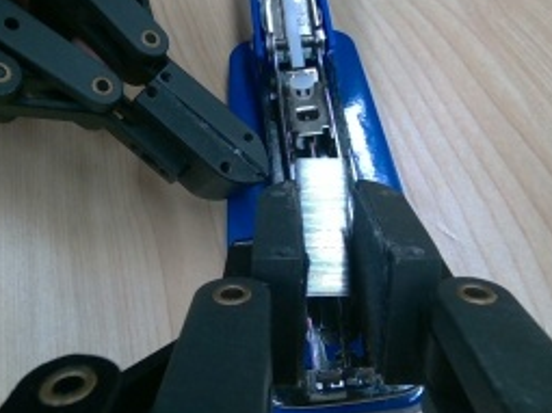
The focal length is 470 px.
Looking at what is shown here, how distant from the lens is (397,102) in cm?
17.4

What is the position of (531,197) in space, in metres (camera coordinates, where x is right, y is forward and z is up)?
(0.084, 0.151, 0.003)

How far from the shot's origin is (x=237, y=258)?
8.7cm

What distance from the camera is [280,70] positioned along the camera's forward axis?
14.8 centimetres

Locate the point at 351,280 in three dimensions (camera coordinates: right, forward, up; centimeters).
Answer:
(1.6, 9.7, -1.5)

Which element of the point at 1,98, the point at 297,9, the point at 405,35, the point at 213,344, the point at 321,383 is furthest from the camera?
the point at 405,35

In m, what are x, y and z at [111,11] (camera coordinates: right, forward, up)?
(-0.051, 0.145, 0.060)

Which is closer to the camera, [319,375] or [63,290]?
[319,375]

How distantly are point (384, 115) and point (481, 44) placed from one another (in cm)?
5.3

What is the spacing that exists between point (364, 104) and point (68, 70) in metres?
0.094

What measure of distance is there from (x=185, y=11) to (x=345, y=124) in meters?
0.111

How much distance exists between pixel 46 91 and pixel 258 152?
0.066 metres

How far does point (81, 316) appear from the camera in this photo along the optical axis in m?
0.146

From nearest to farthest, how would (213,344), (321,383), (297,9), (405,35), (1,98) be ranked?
(213,344) → (321,383) → (1,98) → (297,9) → (405,35)

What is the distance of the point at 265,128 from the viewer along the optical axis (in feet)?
0.502

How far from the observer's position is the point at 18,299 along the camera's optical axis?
0.495ft

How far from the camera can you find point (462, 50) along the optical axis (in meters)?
0.183

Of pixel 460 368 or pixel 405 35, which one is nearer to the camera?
pixel 460 368

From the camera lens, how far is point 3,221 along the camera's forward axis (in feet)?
0.540

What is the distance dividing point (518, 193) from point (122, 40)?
137mm

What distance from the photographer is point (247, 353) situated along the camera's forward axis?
2.38 inches

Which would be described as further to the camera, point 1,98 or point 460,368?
point 1,98

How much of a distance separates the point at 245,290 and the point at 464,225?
101 mm
